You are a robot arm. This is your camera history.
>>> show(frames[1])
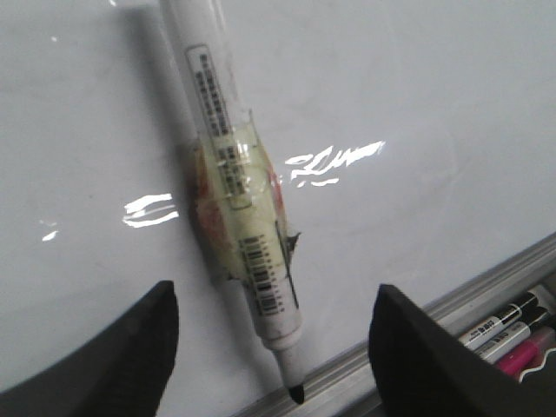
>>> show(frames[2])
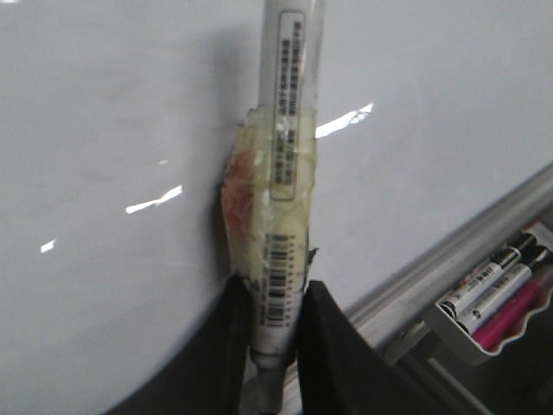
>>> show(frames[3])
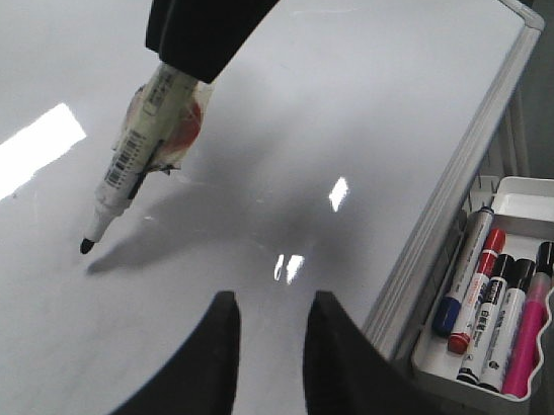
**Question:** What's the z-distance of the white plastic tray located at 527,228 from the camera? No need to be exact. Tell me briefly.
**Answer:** 50 centimeters from the camera.

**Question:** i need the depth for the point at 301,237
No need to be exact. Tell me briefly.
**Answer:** About 27 centimeters from the camera.

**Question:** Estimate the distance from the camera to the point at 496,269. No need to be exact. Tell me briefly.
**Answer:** About 47 centimeters from the camera.

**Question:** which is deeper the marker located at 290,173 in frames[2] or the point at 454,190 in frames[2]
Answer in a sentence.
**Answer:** The point at 454,190 in frames[2] sits farther back.

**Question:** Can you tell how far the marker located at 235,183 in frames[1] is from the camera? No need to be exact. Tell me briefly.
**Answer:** Looks like 12 centimeters.

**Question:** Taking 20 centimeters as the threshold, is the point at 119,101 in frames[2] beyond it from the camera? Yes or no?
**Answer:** no

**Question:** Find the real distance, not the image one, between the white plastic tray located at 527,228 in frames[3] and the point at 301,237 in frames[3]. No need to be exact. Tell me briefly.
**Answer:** Straight line: 33 centimeters.

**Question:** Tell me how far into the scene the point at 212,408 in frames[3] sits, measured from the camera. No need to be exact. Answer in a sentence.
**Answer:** I'd say 9 centimeters.

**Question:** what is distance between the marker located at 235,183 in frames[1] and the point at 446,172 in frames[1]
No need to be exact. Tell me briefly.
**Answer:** ~12 centimeters

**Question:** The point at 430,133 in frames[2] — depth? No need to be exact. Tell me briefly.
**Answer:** Approximately 18 centimeters.

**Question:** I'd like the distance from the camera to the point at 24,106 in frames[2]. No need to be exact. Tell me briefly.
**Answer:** Roughly 10 centimeters.

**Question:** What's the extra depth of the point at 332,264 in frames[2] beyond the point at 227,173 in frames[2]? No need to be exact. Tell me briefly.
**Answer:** Looks like 4 centimeters.

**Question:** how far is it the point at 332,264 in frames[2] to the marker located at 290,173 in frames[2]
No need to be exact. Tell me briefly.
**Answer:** Straight line: 7 centimeters.

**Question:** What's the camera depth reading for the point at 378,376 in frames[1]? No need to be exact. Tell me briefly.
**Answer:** Close to 11 centimeters.

